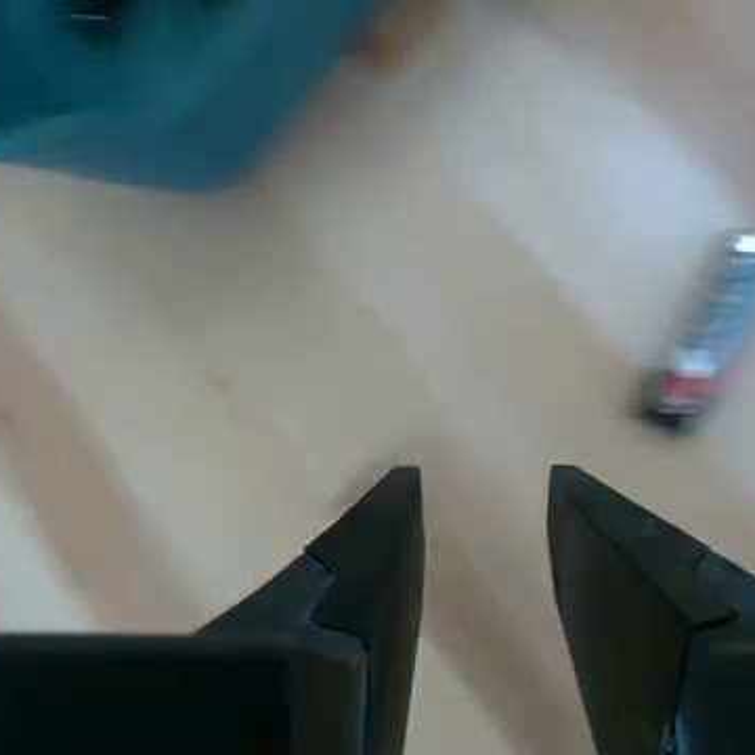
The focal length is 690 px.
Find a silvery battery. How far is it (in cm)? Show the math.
Location: (709, 332)
Edge pixels: (687, 313), (745, 346)
Apparent size = √((745 − 687)² + (346 − 313)²) = 67 px
Physical size ≈ 1.5 cm
Distance from the camera = focal length × physical size / apparent size = 690 × 1.5 / 67 = 15.4 cm
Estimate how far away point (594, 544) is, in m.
0.080
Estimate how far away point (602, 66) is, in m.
0.173
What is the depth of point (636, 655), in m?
0.070
